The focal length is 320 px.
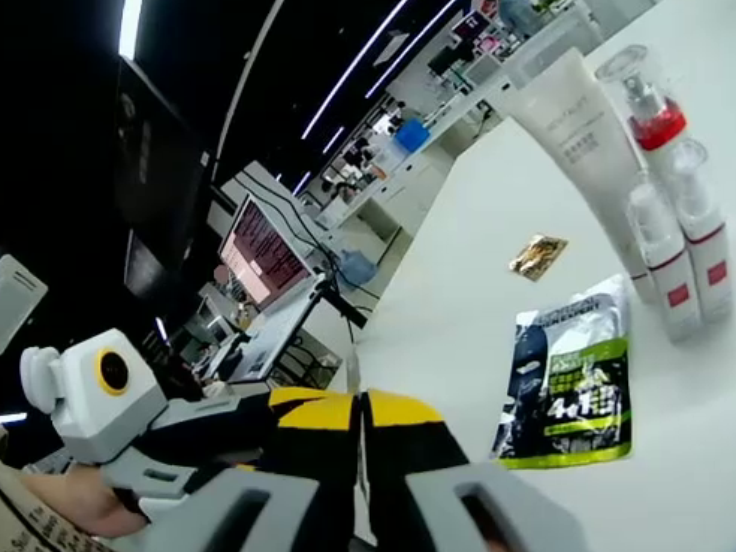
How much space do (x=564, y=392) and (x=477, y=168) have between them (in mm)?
745

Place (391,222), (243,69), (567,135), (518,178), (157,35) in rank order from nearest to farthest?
(567,135), (518,178), (157,35), (243,69), (391,222)

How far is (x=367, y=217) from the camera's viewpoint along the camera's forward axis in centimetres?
396.7

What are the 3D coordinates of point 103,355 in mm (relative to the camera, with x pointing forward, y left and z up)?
(126, 147, -48)

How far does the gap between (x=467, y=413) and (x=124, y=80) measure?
2.585 feet

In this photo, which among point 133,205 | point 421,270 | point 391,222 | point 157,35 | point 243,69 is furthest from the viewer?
point 391,222

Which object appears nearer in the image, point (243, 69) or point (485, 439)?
point (485, 439)

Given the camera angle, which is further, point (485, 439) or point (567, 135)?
point (485, 439)

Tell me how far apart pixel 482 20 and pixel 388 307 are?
15.396ft

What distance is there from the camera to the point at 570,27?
0.648 m

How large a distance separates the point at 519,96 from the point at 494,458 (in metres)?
0.252

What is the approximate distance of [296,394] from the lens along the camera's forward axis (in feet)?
0.566

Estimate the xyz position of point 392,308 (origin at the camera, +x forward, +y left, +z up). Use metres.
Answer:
(0.610, -0.048, -0.064)

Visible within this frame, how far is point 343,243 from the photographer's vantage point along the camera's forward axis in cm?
381.9

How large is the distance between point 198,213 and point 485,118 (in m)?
4.491

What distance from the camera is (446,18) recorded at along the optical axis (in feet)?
13.022

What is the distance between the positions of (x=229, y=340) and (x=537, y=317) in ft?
4.702

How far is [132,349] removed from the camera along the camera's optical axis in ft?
0.503

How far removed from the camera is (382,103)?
5244 millimetres

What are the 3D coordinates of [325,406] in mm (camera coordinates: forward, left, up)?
(95, 13, -42)

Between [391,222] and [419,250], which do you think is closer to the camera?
[419,250]

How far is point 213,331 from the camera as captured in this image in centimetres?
159.4

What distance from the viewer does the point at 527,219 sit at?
0.419m
